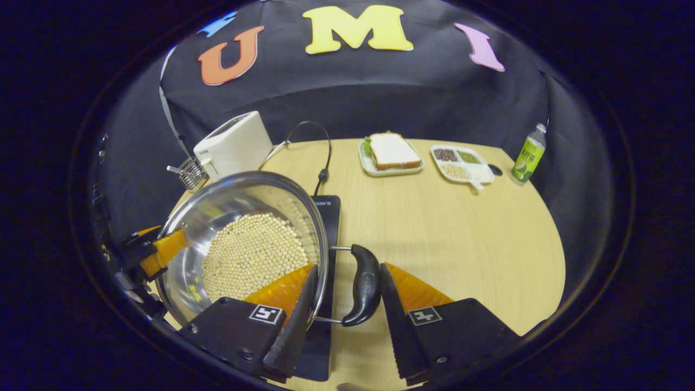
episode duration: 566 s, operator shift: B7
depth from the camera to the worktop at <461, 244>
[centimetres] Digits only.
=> 24.7
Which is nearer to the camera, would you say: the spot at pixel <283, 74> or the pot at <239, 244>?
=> pot at <239, 244>
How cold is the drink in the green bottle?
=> The photo can't tell us the drink's temperature.
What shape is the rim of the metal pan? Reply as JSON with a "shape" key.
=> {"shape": "round"}
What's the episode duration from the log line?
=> The episode duration is 566 s.
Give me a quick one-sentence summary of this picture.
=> A gripper is at the black handle of a metal pan full of small pale balls on a wooden table, with a sandwich, a divided dish, a green bottle and a white appliance behind it and colorful letters on a black backdrop.
